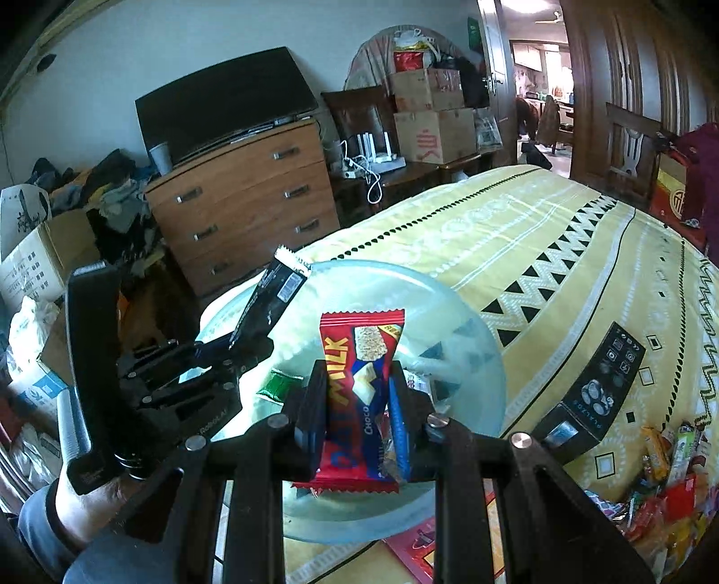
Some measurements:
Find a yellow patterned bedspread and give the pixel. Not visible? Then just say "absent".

(539, 234)

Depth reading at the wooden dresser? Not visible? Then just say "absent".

98.7 centimeters

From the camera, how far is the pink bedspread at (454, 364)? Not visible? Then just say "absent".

absent

